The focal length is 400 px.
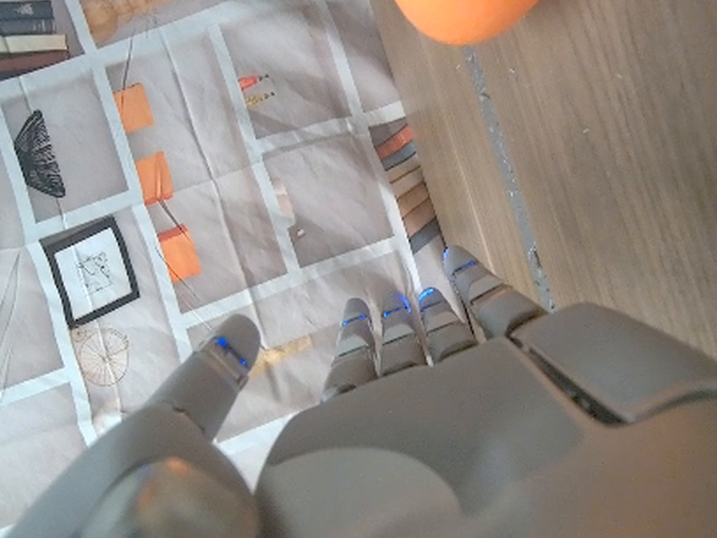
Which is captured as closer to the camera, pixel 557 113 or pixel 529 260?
pixel 557 113

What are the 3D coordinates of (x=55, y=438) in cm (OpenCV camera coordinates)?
(-36.5, 18.9, 50.5)

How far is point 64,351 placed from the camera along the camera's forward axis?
515 millimetres

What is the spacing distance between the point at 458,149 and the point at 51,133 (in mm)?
523

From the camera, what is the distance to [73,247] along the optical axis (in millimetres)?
526

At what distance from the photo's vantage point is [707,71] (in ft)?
0.368

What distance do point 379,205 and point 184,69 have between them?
30.7 cm

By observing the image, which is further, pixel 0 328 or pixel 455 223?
pixel 0 328

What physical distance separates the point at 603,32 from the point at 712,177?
0.219 feet

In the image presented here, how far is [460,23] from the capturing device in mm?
151

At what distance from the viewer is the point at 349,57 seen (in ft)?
1.778

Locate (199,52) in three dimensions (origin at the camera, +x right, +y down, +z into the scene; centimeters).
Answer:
(-20.8, -26.4, 54.5)

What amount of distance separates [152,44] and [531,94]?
526 mm

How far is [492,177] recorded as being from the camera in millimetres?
297

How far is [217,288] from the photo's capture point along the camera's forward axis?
1.691ft

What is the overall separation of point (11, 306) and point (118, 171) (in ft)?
0.656

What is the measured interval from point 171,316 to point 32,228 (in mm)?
205

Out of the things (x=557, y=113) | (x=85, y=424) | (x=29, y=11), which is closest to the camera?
(x=557, y=113)

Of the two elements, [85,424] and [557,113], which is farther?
[85,424]

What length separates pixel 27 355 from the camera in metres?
0.517

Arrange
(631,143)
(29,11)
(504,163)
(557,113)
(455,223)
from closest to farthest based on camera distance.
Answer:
(631,143) < (557,113) < (504,163) < (455,223) < (29,11)

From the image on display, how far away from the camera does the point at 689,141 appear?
0.125 meters

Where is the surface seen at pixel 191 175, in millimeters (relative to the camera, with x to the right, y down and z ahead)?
(-214, -111, 530)
